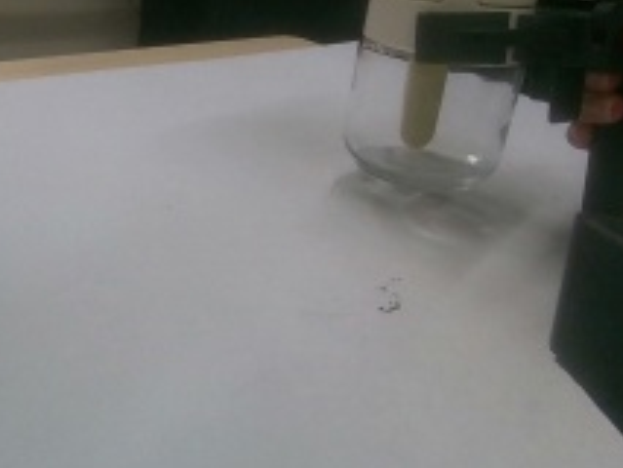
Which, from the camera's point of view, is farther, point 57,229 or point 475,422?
point 57,229

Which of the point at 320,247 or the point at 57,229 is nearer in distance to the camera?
the point at 57,229

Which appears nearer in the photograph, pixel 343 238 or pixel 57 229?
pixel 57 229

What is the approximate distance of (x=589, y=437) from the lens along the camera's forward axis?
242mm

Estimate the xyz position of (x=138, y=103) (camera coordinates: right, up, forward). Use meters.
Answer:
(-0.119, 0.090, 0.423)

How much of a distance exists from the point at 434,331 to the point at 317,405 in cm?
7.4

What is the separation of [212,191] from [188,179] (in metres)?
0.016

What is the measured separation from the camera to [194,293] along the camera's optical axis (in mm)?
256

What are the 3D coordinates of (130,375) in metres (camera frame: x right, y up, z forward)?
(-0.061, -0.048, 0.208)

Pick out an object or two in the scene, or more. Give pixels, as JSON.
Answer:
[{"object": "glass jar", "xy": [431, 112]}]

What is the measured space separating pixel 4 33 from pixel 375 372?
1.637 m

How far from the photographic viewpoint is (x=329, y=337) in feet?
0.831

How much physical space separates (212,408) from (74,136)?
0.719ft

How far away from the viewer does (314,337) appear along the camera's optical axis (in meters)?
0.251

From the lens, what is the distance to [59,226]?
0.274 m

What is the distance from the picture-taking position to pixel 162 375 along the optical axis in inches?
8.37

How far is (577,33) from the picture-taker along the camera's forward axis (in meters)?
0.277

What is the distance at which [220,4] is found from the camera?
1.588 metres
